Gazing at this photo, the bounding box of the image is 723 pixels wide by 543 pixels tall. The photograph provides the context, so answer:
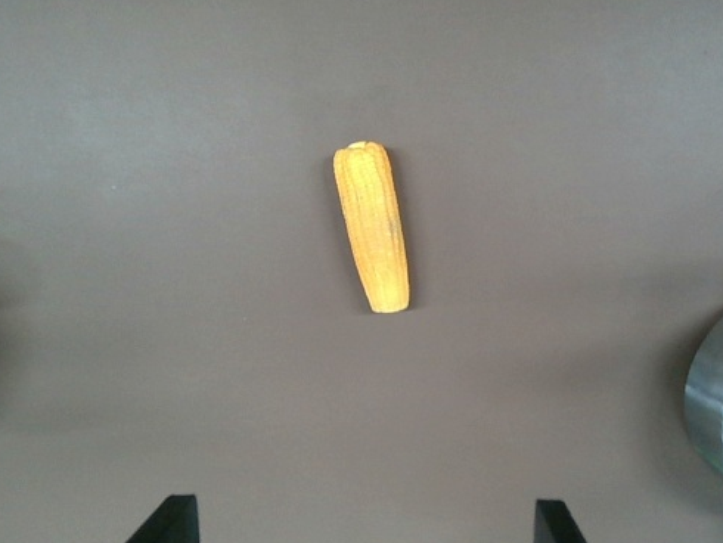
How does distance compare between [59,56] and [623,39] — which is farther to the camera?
[59,56]

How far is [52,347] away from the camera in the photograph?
0.598 m

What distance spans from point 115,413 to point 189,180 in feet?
0.838

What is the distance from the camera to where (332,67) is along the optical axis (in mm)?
533

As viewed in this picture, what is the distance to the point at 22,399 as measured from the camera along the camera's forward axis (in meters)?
0.609

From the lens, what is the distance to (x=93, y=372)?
59.9 centimetres

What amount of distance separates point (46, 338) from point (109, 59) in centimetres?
27.9

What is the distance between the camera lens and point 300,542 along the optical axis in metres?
0.615

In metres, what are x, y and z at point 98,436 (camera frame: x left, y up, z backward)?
(0.275, -0.173, -0.611)

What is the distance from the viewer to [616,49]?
1.677 feet

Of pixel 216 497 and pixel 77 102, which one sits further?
pixel 216 497

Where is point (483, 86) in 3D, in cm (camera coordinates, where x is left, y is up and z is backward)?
(-11.3, 17.0, -52.6)

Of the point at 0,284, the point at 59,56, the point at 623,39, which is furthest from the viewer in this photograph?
the point at 0,284

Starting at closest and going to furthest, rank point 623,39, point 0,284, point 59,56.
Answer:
point 623,39 < point 59,56 < point 0,284

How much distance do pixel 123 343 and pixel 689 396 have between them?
22.62 inches

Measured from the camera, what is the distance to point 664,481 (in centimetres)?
57.3

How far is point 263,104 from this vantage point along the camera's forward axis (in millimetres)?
543

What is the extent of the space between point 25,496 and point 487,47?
661mm

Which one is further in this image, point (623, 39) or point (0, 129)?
point (0, 129)

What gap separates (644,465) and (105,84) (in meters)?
0.654

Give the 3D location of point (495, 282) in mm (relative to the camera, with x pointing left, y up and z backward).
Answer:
(-132, -11, -554)

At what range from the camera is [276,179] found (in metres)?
0.553

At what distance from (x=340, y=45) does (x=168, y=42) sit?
0.155 m
